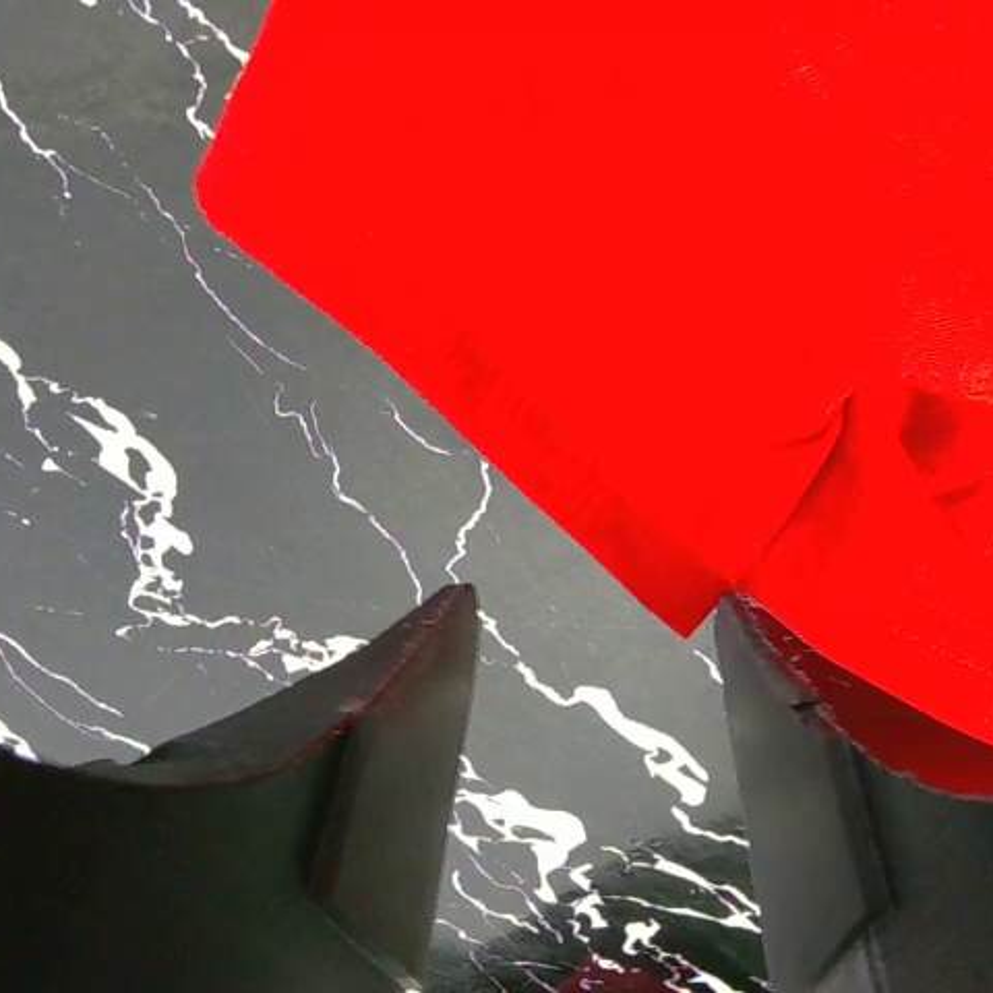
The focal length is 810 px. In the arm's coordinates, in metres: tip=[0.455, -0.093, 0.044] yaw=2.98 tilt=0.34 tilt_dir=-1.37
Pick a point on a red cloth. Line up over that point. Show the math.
Red cloth: at (818, 414)
Spot straight below the gripper: (616, 518)
Error right in the picture ≈ 0.037 m
Error up in the picture ≈ 0.034 m
Picture right, in the arm's axes = (cos(yaw), sin(yaw)) = (cos(2.98), sin(2.98)) = (-0.987, 0.161)
Picture up, in the arm's axes = (-sin(yaw), cos(yaw)) = (-0.161, -0.987)
Move = error right × picture right + error up × picture up = 0.037 × (-0.987, 0.161) + 0.034 × (-0.161, -0.987) = (-0.042, -0.028) m
Target = tip + move = (0.455, -0.093) + (-0.042, -0.028) = (0.413, -0.121) m
Distance to move = √((-0.042)² + (-0.028)²) = 0.050 m
Lined up already (within 0.02 m)? 0.050 ≥ 0.02, so no
